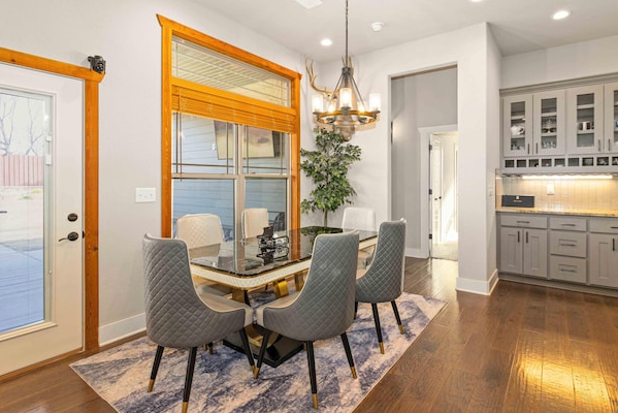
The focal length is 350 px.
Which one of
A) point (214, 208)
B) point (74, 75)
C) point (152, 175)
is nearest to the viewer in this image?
point (74, 75)

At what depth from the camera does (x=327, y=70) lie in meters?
5.14

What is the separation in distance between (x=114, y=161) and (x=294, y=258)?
1.73 metres

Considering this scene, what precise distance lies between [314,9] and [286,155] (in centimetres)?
181

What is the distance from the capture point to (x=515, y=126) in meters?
4.64

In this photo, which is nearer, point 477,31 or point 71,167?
point 71,167

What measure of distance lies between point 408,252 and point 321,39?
146 inches

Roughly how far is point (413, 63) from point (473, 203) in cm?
192

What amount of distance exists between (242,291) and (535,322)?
2.68m

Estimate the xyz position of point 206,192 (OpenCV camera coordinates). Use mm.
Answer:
(-1099, -150, 3764)

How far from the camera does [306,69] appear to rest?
4944 mm

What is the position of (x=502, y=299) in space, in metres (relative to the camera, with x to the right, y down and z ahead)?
(2.15, 1.03, 3.78)

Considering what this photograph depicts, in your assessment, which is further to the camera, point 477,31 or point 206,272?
point 477,31

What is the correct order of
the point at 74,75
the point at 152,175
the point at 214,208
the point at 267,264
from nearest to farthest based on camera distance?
the point at 267,264
the point at 74,75
the point at 152,175
the point at 214,208

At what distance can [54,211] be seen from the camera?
8.36 feet

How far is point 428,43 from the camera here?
168 inches

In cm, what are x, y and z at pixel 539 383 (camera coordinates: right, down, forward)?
(147, 113, 216)

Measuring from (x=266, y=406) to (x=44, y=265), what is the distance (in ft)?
6.24

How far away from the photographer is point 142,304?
3.11 m

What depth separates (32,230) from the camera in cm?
248

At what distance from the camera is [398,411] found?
75.6 inches

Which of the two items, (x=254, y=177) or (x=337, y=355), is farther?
(x=254, y=177)

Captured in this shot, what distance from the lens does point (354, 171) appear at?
5.00 m
